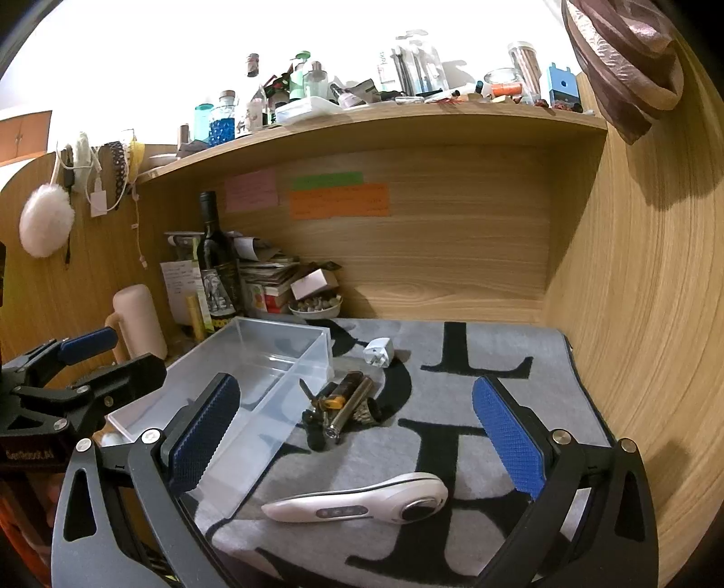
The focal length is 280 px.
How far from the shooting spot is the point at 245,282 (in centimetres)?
51.7

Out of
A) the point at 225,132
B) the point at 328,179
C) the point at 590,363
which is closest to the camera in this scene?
the point at 590,363

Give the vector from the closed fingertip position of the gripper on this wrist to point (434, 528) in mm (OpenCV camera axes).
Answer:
(65, 154, 37)

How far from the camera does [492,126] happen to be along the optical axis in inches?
10.90

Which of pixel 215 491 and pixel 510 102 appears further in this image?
pixel 510 102

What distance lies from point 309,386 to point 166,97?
2.593ft

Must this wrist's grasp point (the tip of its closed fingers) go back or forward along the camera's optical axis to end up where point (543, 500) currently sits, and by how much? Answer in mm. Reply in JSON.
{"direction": "back", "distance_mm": 89}

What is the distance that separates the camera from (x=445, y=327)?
1.606 ft

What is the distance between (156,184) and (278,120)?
1.189 ft

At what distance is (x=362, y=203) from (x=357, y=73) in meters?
0.272

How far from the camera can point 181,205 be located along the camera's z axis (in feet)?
1.776

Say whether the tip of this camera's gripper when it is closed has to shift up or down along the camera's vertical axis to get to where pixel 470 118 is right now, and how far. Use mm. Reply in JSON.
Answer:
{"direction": "up", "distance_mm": 247}

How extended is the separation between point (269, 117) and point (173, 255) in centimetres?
38.2

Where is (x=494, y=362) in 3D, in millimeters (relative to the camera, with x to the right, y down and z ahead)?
(214, 96, 382)

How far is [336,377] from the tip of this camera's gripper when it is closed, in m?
0.274

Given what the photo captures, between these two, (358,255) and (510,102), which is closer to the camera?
(510,102)

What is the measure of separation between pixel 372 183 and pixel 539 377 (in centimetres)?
44.5

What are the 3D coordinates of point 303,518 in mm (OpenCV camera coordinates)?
(-43, 182, 177)

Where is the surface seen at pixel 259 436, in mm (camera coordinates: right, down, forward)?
(-89, 129, 229)

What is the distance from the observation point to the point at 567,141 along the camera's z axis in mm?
275

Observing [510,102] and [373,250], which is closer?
[510,102]

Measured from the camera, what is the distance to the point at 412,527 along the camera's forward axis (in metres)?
0.172

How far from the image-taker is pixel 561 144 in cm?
30.1

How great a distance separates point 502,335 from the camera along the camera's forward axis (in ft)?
1.408

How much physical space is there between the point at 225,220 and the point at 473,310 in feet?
2.002

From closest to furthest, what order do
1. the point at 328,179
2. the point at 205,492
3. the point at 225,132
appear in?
the point at 205,492, the point at 225,132, the point at 328,179

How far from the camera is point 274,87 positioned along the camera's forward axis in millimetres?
404
